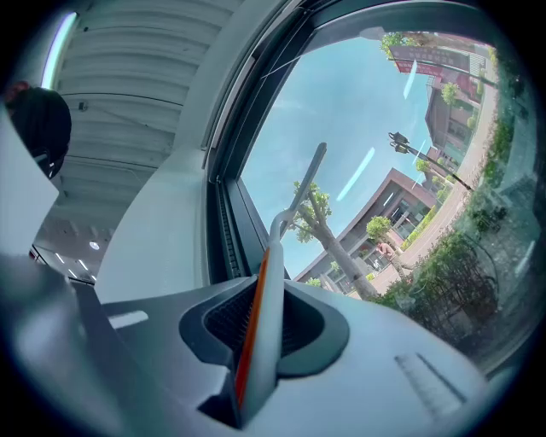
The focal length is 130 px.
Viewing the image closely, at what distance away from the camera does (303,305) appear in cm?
6.7

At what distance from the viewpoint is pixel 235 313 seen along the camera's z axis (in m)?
0.073

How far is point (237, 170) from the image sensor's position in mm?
525

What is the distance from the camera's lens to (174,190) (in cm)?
41.2

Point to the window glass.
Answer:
[384, 120]

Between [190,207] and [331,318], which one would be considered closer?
[331,318]

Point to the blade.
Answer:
(307, 182)

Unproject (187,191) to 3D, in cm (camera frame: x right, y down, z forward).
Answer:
(-32.3, -9.4, 44.3)

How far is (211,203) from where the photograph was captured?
0.421 metres

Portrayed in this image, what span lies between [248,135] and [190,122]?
91.4 centimetres

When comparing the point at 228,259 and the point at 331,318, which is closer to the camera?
the point at 331,318

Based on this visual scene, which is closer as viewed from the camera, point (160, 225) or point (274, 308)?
point (274, 308)

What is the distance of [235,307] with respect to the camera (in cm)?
7.4

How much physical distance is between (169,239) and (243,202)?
24.6 centimetres

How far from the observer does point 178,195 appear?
0.407m

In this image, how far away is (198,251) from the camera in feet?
0.949

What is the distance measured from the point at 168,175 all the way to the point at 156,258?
0.416 meters

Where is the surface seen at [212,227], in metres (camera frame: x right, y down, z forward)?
(-0.163, 0.033, 0.345)

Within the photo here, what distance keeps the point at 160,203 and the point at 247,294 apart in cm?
42.8
